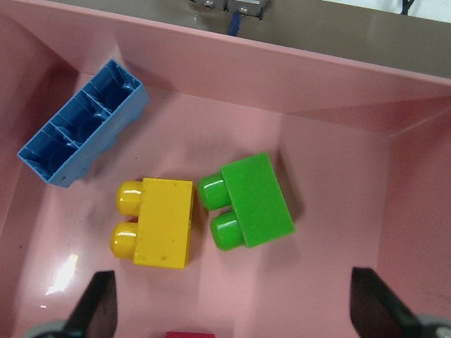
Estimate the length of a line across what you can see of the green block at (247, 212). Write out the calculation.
Actual span ≈ 6.2 cm
Edges: (231, 164), (258, 244)
Apparent span = √((258 - 231)² + (244 - 164)²) = 84 px
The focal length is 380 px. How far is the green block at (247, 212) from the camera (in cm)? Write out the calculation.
Depth = focal length · actual span / apparent span = 380 · 6.2 / 84 = 28.0 cm
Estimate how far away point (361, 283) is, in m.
0.13
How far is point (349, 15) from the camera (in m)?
0.36
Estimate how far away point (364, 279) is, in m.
0.13
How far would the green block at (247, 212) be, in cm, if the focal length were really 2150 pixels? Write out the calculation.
Depth = focal length · actual span / apparent span = 2150 · 6.2 / 84 = 158.7 cm
